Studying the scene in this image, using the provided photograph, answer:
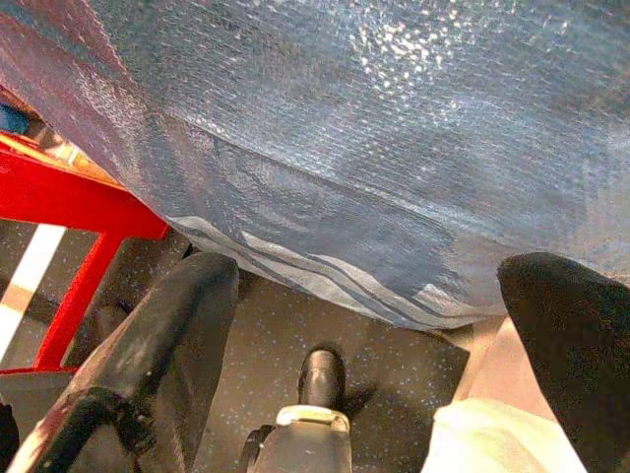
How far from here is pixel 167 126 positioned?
20.0 cm

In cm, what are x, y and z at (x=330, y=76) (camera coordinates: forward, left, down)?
(12.3, -0.5, -4.8)

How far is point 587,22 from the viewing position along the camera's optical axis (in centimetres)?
8.8

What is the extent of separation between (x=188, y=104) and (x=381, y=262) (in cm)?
13.7

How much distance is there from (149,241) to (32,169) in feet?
0.91

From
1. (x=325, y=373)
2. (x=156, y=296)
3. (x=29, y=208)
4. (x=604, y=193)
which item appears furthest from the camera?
(x=325, y=373)

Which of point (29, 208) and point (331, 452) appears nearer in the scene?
point (331, 452)

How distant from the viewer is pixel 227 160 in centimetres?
19.1

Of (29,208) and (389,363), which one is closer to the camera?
(29,208)

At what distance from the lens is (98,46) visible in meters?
0.16

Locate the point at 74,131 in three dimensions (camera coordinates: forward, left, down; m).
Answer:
(0.287, 0.175, -0.072)

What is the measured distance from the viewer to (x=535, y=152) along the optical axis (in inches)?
4.81

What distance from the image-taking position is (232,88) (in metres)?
0.14

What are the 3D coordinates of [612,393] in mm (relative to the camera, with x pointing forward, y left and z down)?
(66, -49, 27)

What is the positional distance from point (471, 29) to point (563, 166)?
0.181 feet

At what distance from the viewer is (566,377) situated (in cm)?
7.6

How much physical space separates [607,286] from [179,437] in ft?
0.27

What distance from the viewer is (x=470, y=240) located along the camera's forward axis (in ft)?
0.56

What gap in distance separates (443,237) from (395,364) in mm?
495

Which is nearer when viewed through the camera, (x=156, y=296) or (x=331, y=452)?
(x=156, y=296)

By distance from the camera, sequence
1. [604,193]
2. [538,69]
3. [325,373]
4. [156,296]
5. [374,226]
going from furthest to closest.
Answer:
[325,373] → [374,226] → [604,193] → [538,69] → [156,296]

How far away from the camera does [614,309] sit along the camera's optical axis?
6.8 cm

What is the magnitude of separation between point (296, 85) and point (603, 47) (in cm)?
8.3
